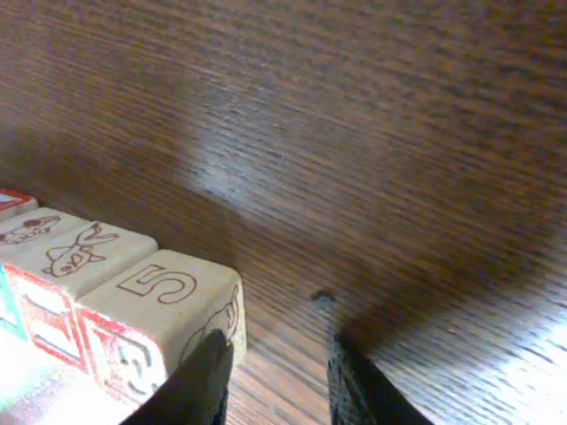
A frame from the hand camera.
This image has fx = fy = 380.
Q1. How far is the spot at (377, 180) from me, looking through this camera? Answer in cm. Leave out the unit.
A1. 7.6

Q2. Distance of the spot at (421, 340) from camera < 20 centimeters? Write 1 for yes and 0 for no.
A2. 1

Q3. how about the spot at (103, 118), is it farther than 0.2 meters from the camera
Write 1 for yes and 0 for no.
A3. 0

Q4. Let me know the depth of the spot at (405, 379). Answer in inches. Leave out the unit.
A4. 3.6

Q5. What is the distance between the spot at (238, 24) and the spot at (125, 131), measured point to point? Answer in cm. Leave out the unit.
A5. 4.7

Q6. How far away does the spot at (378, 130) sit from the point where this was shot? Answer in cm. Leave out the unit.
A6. 7.2

